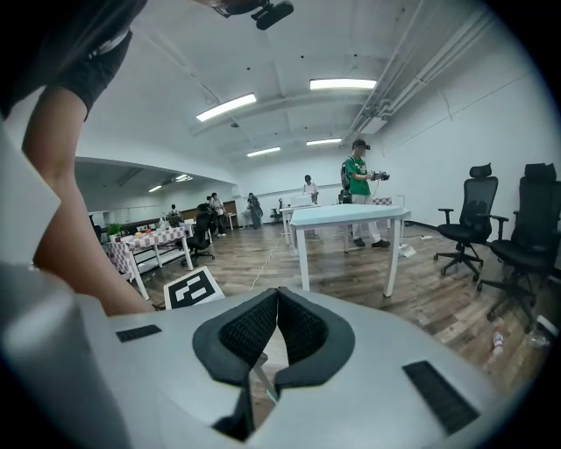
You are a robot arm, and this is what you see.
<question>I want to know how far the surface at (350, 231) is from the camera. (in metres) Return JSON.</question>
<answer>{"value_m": 2.91}</answer>
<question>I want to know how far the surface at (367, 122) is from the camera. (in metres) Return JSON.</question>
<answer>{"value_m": 2.71}</answer>
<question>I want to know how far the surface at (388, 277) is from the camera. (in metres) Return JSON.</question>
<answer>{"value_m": 0.83}</answer>
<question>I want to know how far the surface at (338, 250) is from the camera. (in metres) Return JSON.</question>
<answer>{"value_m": 2.06}</answer>
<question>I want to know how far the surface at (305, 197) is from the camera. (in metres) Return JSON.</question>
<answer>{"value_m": 2.70}</answer>
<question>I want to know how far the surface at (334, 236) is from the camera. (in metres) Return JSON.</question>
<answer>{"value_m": 2.87}</answer>
